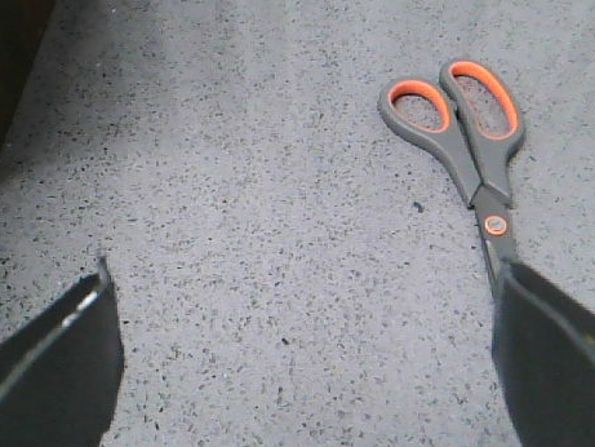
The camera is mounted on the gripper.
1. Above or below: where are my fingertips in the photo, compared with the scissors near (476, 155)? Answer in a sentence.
The fingertips appear below the scissors near (476, 155) in the photo.
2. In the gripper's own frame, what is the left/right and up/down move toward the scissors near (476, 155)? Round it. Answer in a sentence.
The in-plane displacement from the gripper axis to the scissors near (476, 155) amounts to 4 inches right and 2 inches down.
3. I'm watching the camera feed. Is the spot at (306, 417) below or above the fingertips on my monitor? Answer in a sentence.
The spot at (306, 417) appears below the fingertips in the camera image.
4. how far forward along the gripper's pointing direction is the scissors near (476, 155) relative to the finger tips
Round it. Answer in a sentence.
In the gripper's forward direction, the gap from the tips to the scissors near (476, 155) measures 9 inches.
